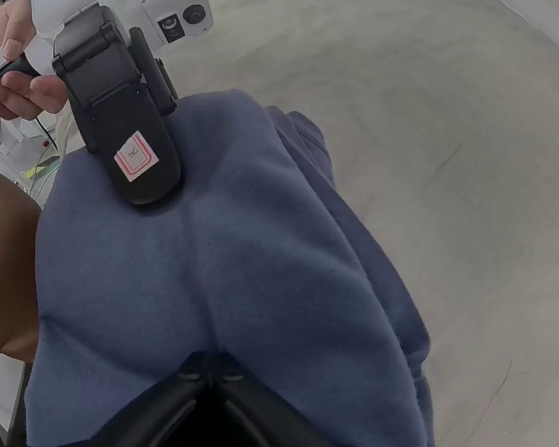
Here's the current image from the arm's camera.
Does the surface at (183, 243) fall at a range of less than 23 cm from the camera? Yes
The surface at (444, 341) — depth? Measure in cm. 12.1 cm
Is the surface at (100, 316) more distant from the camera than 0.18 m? No
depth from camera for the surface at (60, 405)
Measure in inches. 2.8 in
